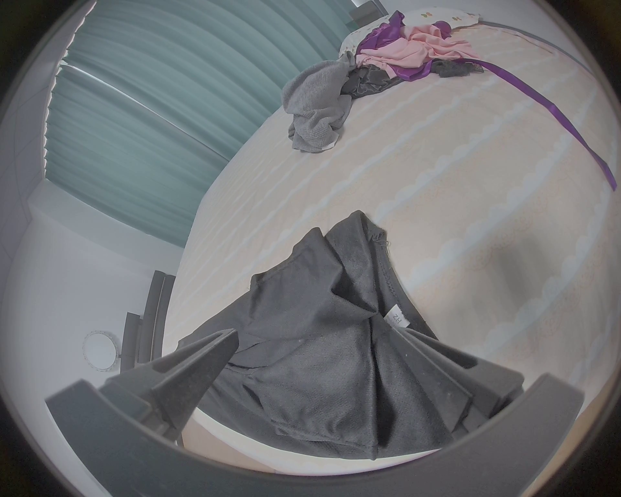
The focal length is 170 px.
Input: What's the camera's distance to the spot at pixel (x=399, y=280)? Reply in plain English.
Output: Its depth is about 5.3 inches.
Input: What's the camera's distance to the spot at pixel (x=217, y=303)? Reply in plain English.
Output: Its depth is about 13.2 inches.
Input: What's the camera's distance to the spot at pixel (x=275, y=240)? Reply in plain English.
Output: Its depth is about 10.7 inches.
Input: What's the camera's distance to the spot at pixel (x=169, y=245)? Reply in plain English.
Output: Its depth is about 79.1 inches.
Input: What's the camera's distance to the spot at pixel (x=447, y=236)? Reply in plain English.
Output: Its depth is about 4.7 inches.
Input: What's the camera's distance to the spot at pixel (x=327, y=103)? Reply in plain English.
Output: Its depth is about 10.4 inches.
